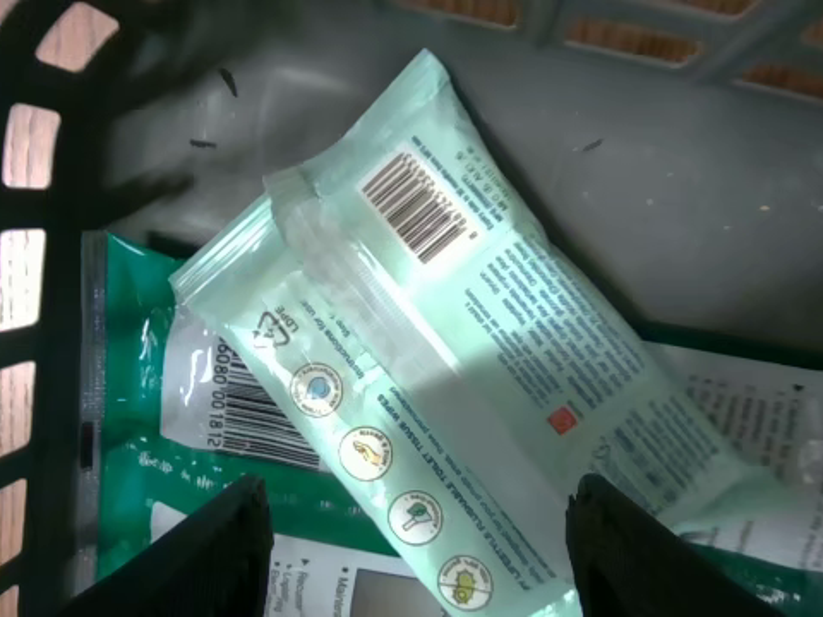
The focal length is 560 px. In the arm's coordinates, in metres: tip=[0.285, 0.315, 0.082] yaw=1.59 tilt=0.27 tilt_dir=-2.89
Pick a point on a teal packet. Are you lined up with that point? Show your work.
Teal packet: at (468, 384)
Going straight down, the gripper lands at: (423, 427)
Offset right in the image ~ 0.010 m
Offset up in the image ~ 0.011 m
Image right, in the arm's axes = (cos(yaw), sin(yaw)) = (cos(1.59), sin(1.59)) = (-0.019, 1.000)
Image up, in the arm's axes = (-sin(yaw), cos(yaw)) = (-1.000, -0.019)
Move = offset right * image right + offset up * image up = 0.010 * (-0.019, 1.000) + 0.011 * (-1.000, -0.019) = (-0.011, 0.010) m
Target = tip + move = (0.285, 0.315) + (-0.011, 0.010) = (0.274, 0.325) m
Distance to move = sqrt((-0.011)**2 + 0.010**2) = 0.015 m
Lined up (within 0.02 m)? 0.015 < 0.02, so yes
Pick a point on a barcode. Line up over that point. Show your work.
Barcode: at (403, 191)
Going straight down, the gripper lands at: (423, 427)
Offset right in the image ~ -0.006 m
Offset up in the image ~ 0.054 m
Image right, in the arm's axes = (cos(yaw), sin(yaw)) = (cos(1.59), sin(1.59)) = (-0.019, 1.000)
Image up, in the arm's axes = (-sin(yaw), cos(yaw)) = (-1.000, -0.019)
Move = offset right * image right + offset up * image up = -0.006 * (-0.019, 1.000) + 0.054 * (-1.000, -0.019) = (-0.054, -0.007) m
Target = tip + move = (0.285, 0.315) + (-0.054, -0.007) = (0.231, 0.308) m
Distance to move = sqrt((-0.054)**2 + (-0.007)**2) = 0.054 m
Already lined up (within 0.02 m)? 0.054 >= 0.02, so no
